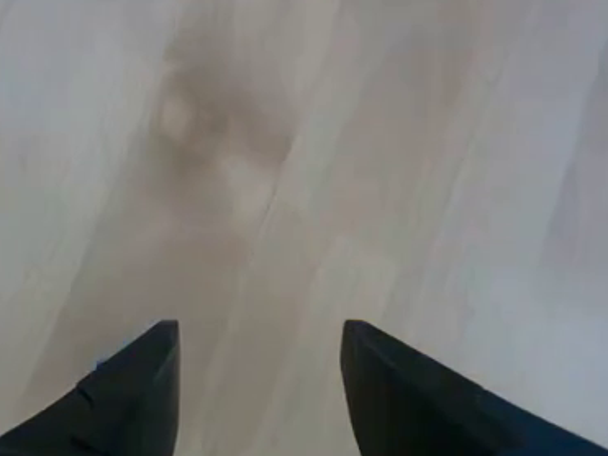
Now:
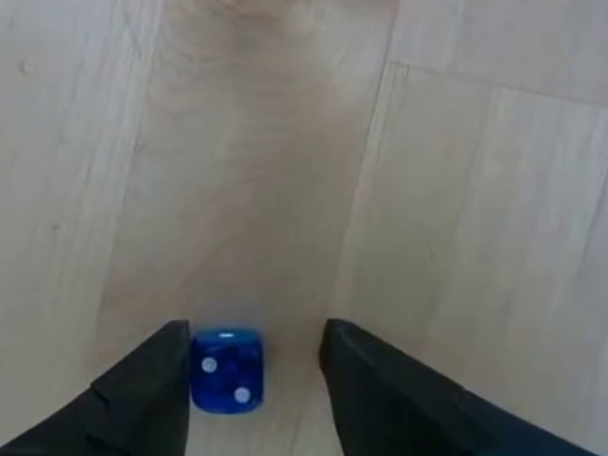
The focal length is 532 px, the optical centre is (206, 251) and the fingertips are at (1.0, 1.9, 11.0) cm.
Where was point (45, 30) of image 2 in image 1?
[47, 137]
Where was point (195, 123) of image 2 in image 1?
[141, 217]
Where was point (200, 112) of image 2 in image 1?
[146, 210]
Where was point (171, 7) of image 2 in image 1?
[137, 139]
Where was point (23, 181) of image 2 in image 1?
[9, 239]
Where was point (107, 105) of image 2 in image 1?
[81, 196]
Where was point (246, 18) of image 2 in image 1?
[187, 155]
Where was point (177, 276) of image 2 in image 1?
[114, 323]
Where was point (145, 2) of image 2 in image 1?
[120, 132]
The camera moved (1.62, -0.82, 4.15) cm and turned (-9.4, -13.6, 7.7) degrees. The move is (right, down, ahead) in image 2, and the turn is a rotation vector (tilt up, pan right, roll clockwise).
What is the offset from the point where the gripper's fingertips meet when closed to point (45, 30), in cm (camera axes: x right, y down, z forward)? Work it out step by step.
In image 1: (47, 137)
Lens distortion: small
With the camera's turn undone = (47, 137) rotated by (9.4, 13.6, -7.7) degrees = (154, 63)
Disparity in x = 154 - 45 = 109 px
Pixels from centre = 154 - 206 = -52 px
Depth = (focal length * move right - pixels from centre * move ahead) / disparity = (532 * 1.62 - (-52) * 4.15) / 109 = (861.84 - (-215.8)) / 109 = 1077.64 / 109 = 9.9 cm
Right of the camera = (x - centre x) * depth / focal length = (45 - 206) * 9.9 / 532 = -3.0 cm
Down from the camera = (y - centre y) * depth / focal length = (30 - 251) * 9.9 / 532 = -4.1 cm
Offset = (right, down, depth) - fingertips = (-3.0, -4.1, 9.9) - (1.0, 1.9, 11.0) = (-4.0, -6.0, -1.1) cm
Would closing now pinch that exact spot? no
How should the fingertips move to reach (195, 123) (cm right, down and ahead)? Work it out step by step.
In image 1: (141, 217)
Lens distortion: small
With the camera's turn undone = (141, 217) rotated by (9.4, 13.6, -7.7) degrees = (258, 128)
Disparity in x = 258 - 195 = 63 px
Pixels from centre = 258 - 206 = 52 px
Depth = (focal length * move right - pixels from centre * move ahead) / disparity = (532 * 1.62 - 52 * 4.15) / 63 = (861.84 - 215.8) / 63 = 646.04 / 63 = 10.3 cm
Right of the camera = (x - centre x) * depth / focal length = (195 - 206) * 10.3 / 532 = -0.2 cm
Down from the camera = (y - centre y) * depth / focal length = (123 - 251) * 10.3 / 532 = -2.5 cm
Offset = (right, down, depth) - fingertips = (-0.2, -2.5, 10.3) - (1.0, 1.9, 11.0) = (-1.2, -4.4, -0.7) cm
Would closing now pinch that exact spot? no
